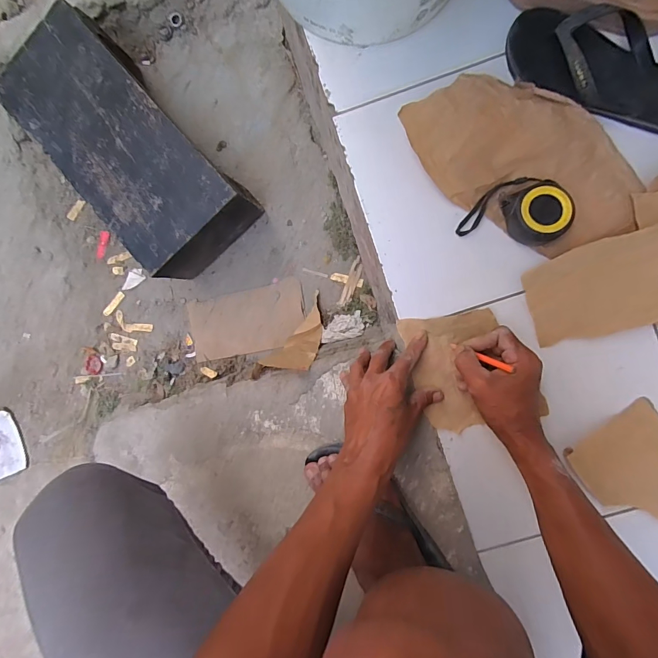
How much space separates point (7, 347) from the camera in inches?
31.57

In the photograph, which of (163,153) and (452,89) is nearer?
(452,89)

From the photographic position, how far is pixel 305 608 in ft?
1.023

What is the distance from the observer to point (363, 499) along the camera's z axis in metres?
0.394

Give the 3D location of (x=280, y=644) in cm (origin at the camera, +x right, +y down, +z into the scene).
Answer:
(-3.5, 22.9, 28.9)

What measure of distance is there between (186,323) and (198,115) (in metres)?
0.393

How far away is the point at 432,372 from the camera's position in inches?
20.40

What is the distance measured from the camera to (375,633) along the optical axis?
0.573 feet

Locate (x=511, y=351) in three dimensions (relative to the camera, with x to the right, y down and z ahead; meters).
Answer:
(0.207, 0.026, 0.449)

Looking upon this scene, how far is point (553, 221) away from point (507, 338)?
15.0 centimetres

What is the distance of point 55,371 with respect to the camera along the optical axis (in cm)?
80.6

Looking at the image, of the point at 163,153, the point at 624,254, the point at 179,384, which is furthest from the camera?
the point at 179,384

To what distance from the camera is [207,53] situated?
0.709m

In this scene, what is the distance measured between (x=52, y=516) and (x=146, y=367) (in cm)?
39.6

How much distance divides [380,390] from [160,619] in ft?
1.033

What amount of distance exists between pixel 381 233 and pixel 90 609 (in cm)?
51.5

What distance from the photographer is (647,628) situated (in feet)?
1.051

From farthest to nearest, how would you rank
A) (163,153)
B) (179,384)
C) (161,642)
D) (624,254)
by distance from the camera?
(179,384), (163,153), (624,254), (161,642)

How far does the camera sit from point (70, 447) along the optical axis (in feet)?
2.605

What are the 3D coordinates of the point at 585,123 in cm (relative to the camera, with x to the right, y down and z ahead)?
(31.0, -24.9, 47.1)

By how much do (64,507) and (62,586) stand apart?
0.073 metres

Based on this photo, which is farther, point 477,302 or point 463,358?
point 477,302

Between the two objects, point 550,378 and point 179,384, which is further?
point 179,384
